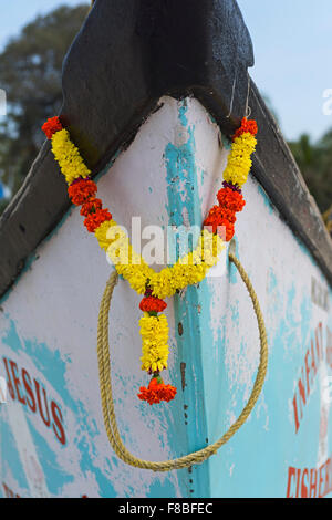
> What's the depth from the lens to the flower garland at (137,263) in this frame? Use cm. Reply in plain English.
The flower garland at (137,263) has a depth from the camera of 144.1 cm.
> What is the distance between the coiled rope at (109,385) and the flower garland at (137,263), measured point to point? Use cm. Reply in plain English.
In the real scene, the coiled rope at (109,385) and the flower garland at (137,263) are separated by 27.2 cm, point to point.
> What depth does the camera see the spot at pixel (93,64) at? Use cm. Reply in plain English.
Along the camera's viewing axis, the spot at pixel (93,64) is 143.8 cm out.
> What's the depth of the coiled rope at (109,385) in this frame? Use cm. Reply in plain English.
The estimated depth of the coiled rope at (109,385) from the camera is 150.4 cm.
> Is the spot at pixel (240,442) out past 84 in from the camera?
No
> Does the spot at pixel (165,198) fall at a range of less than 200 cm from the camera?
Yes
